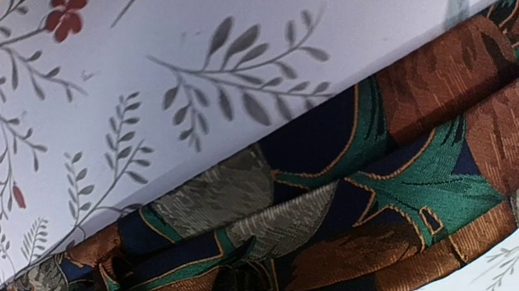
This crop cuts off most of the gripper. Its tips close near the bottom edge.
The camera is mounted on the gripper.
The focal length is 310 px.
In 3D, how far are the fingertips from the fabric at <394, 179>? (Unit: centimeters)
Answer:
6.0 cm
